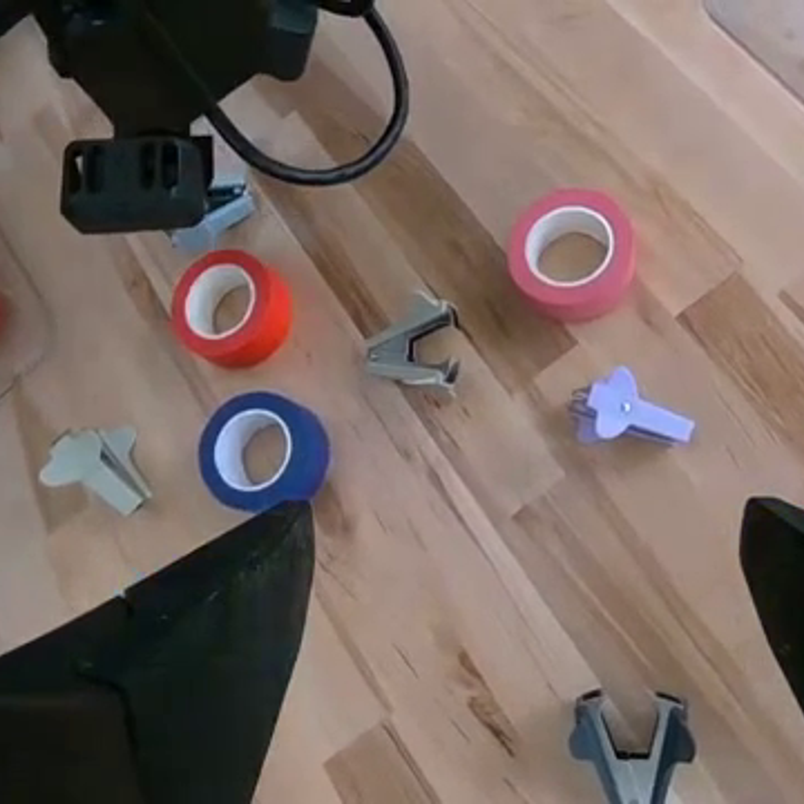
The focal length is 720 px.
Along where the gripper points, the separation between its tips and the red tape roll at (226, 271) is 305 mm.
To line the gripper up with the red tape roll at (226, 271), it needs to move 147 mm to the left.
